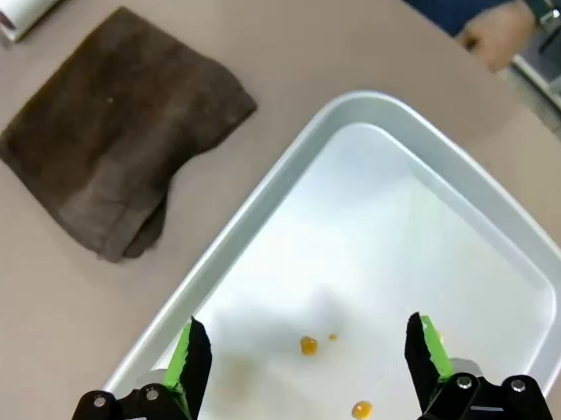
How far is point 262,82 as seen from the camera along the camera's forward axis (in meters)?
0.277

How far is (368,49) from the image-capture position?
29.5 cm

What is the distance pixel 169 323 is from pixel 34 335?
11.8cm

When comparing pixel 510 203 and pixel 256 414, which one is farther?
pixel 510 203

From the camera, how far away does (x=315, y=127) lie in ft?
0.797

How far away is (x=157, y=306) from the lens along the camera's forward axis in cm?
23.7

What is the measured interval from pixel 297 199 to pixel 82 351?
0.628 feet

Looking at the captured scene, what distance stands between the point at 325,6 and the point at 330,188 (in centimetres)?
17.5

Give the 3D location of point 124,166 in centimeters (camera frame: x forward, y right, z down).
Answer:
(23.2, -10.5, -3.0)

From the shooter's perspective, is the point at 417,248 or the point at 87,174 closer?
the point at 87,174

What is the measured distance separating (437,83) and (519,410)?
289 mm

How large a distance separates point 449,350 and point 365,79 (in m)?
0.229

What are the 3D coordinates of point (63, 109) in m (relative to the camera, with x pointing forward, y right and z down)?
(0.245, -0.169, -0.079)

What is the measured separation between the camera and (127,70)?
25.6cm

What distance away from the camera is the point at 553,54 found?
3.805ft

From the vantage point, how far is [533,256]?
0.266m

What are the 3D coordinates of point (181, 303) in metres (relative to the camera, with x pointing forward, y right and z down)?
(0.217, -0.062, 0.058)

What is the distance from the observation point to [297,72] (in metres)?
0.282

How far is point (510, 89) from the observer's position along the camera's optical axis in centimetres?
30.8

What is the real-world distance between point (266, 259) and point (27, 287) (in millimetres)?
185
